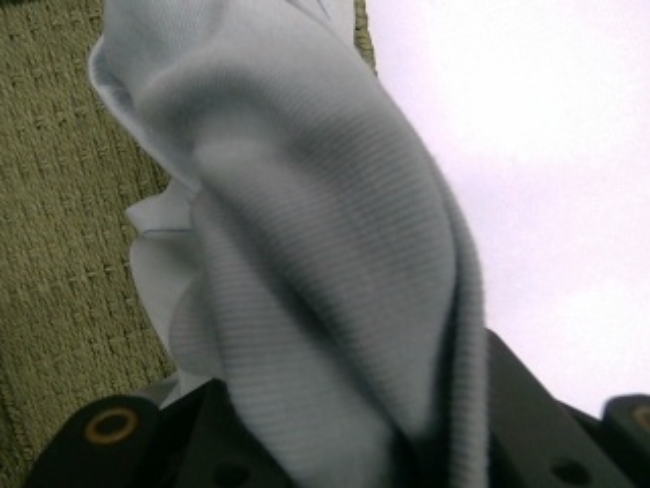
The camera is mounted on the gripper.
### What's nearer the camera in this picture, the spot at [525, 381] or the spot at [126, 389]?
the spot at [525, 381]

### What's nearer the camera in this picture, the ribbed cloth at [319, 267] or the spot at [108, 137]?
the ribbed cloth at [319, 267]

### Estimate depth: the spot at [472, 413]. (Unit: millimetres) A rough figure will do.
approx. 63 millimeters

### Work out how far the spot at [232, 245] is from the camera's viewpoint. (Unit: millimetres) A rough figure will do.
approx. 69 millimeters

